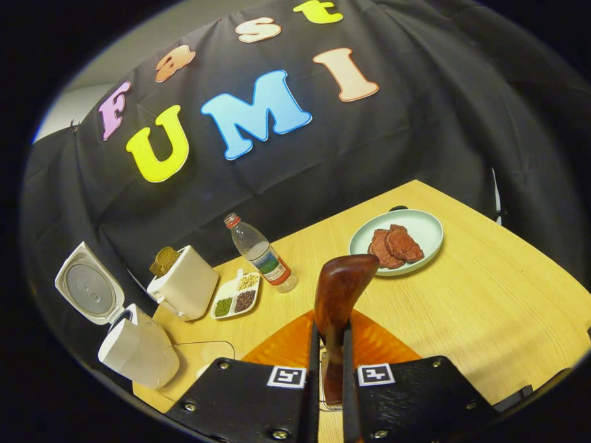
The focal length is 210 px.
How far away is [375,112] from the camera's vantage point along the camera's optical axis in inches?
23.60

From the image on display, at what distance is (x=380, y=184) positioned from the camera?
70.8 centimetres

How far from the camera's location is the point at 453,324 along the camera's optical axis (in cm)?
18.5

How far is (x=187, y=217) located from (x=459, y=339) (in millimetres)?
958

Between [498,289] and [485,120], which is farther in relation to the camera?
[485,120]

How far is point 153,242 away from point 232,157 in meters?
0.629

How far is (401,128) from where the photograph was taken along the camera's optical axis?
1.995 ft

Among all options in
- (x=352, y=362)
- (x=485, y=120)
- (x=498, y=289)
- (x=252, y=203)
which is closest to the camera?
(x=352, y=362)

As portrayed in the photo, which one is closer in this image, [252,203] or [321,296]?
[321,296]

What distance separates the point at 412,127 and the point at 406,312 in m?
0.696

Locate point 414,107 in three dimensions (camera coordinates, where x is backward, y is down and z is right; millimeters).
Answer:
(-557, -479, 410)

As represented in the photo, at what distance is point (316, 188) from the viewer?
0.739 m

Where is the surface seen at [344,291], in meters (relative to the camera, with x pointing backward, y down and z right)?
(-0.091, 0.037, 0.022)

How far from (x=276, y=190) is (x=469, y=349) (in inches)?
29.17

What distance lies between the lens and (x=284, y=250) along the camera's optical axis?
0.641 meters

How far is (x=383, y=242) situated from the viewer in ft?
1.288

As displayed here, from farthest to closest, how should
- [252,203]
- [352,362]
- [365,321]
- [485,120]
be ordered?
[252,203] → [485,120] → [365,321] → [352,362]

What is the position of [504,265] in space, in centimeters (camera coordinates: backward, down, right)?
(-19.4, 8.0, 31.8)

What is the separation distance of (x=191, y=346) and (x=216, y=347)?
0.370 feet

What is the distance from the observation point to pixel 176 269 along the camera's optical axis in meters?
0.518

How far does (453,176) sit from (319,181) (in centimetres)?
50.3

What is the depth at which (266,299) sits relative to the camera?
0.462 m
